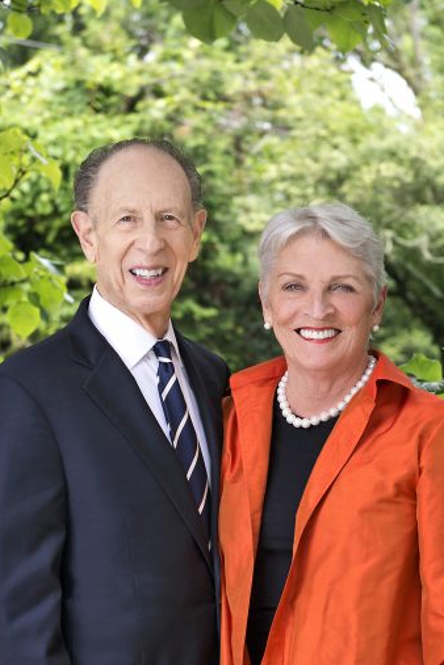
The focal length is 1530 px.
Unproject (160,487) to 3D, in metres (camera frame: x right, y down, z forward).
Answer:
(-0.07, 0.18, 1.79)

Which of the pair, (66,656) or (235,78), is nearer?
(66,656)

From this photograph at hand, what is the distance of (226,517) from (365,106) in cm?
1115

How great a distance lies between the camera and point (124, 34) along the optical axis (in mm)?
12507

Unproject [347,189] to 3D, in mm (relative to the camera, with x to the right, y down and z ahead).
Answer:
(1028, -1171, 12549)

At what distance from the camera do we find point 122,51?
1241 cm

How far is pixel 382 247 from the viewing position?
1.89 metres

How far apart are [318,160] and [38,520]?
11079 millimetres

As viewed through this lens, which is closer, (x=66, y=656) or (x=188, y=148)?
(x=66, y=656)

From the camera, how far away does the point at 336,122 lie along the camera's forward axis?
12.6 meters

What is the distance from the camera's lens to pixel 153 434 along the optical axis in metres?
1.82

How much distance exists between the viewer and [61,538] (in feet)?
5.67

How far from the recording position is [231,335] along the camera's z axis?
12097 mm

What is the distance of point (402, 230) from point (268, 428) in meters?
10.9

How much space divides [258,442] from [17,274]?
1931 mm

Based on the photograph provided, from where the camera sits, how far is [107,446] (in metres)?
1.78

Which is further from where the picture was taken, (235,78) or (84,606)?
(235,78)

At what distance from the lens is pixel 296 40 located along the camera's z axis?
3.06 metres

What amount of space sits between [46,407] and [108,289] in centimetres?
18

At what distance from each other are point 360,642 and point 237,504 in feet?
0.73

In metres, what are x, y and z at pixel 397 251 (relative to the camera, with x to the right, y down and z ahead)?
(1.43, -0.67, 12.49)
